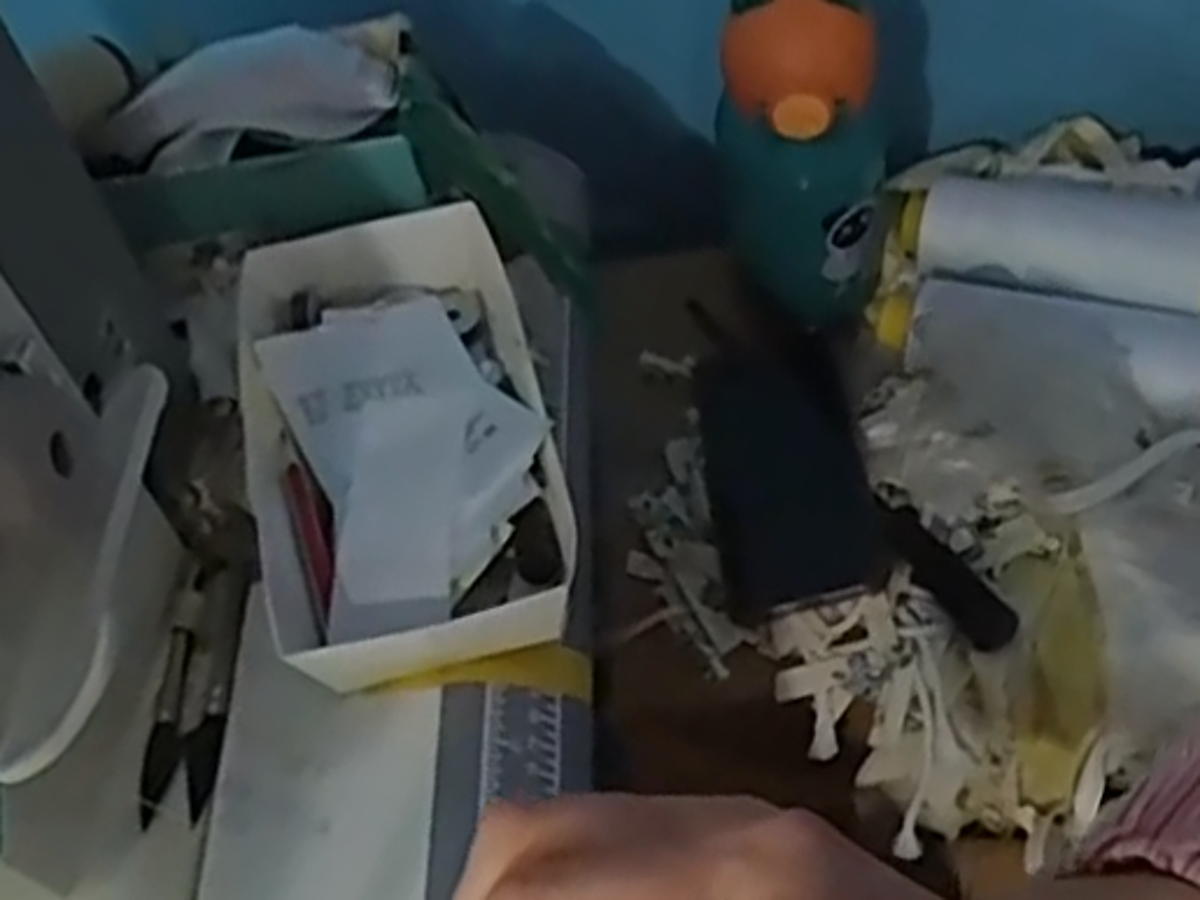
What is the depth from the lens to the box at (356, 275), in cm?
49.1
